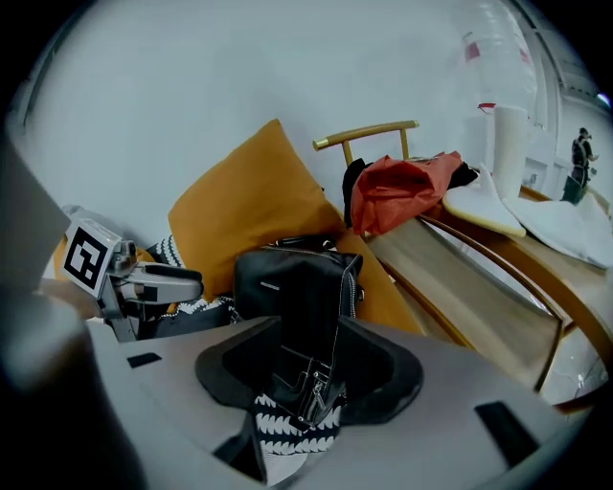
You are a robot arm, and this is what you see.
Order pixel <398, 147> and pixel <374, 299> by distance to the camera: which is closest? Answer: pixel <374, 299>
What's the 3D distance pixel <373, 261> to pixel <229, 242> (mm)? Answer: ~344mm
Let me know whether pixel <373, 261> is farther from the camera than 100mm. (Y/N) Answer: Y
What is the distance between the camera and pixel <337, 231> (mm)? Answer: ~361mm
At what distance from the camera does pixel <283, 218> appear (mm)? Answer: ~332mm
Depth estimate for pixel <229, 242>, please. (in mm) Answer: ~347mm
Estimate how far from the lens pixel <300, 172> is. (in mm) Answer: ~336mm
